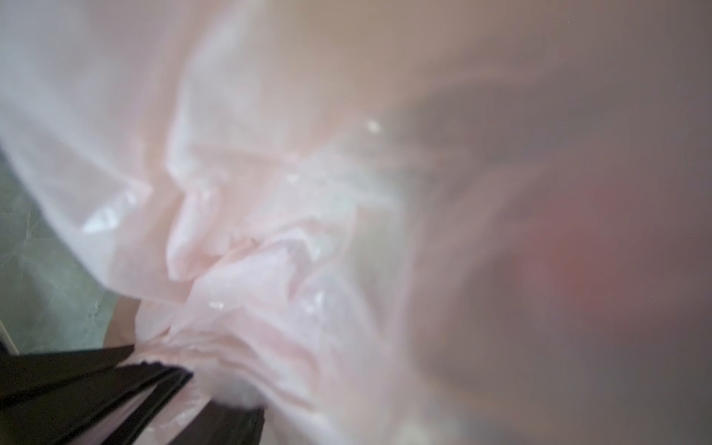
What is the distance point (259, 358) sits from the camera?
11.3 centimetres

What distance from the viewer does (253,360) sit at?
0.113 m

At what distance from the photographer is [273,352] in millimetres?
116

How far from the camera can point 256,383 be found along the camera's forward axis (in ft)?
0.262

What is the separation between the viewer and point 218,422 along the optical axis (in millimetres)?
62

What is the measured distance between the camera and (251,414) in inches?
3.02

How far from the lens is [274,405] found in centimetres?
10.9
